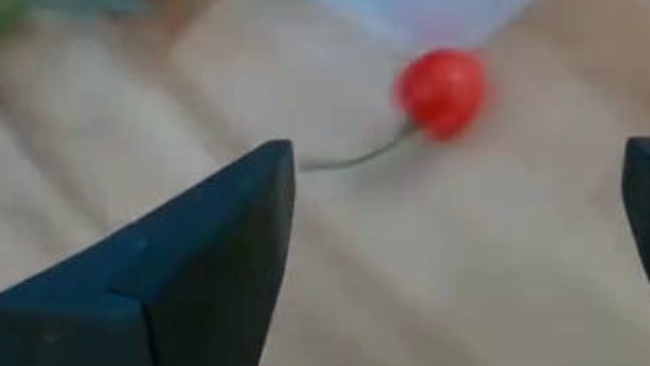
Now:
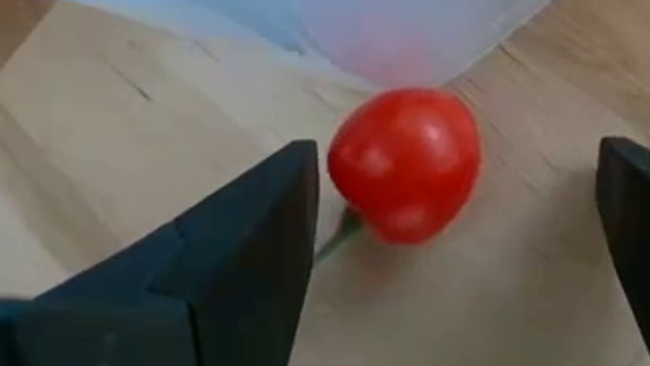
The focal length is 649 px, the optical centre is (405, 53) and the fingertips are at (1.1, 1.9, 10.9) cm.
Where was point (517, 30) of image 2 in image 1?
[515, 18]
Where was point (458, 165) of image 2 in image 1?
[475, 95]
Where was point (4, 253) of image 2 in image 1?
[181, 159]
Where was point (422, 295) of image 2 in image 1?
[451, 177]
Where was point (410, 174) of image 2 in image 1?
[444, 100]
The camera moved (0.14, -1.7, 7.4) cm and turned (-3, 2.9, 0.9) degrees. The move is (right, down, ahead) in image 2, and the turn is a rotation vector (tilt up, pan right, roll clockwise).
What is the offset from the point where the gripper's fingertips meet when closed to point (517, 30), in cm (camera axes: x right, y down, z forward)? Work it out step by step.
In image 1: (515, 18)
Lens distortion: small
With the camera's turn undone = (515, 18) rotated by (3, -2.9, -0.9) degrees = (481, -17)
Parallax in y = -17 - 30 = -47 px
Pixels from centre = -17 - 53 = -70 px
Depth = (focal length * move down - pixels from centre * move ahead) / parallax = (649 * (-1.7) - (-70) * 7.4) / (-47) = (-1103.3 - (-518)) / (-47) = -585.3 / (-47) = 12.5 cm
Right of the camera = (x - centre x) * depth / focal length = (517 - 405) * 12.5 / 649 = 2.2 cm
Down from the camera = (y - centre y) * depth / focal length = (30 - 53) * 12.5 / 649 = -0.4 cm
From the fingertips = (right, down, depth) - fingertips = (2.2, -0.4, 12.5) - (1.1, 1.9, 10.9) = (1.1, -2.3, 1.6) cm
Between the fingers? no
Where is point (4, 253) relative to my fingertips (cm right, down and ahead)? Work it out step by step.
In image 1: (181, 159)
Lens distortion: small
With the camera's turn undone = (181, 159) rotated by (3, -2.9, -0.9) degrees = (147, 130)
Parallax in x = 147 - 4 = 143 px
Pixels from centre = 147 - 405 = -258 px
Depth = (focal length * move right - pixels from centre * move ahead) / parallax = (649 * 0.14 - (-258) * 7.4) / 143 = (90.86 - (-1909.2)) / 143 = 2000.06 / 143 = 14.0 cm
Right of the camera ≈ -8.8 cm
Down from the camera ≈ 4.4 cm
From the fingertips = (right, down, depth) - fingertips = (-8.8, 4.4, 14.0) - (1.1, 1.9, 10.9) = (-9.9, 2.5, 3.1) cm
Between the fingers? no
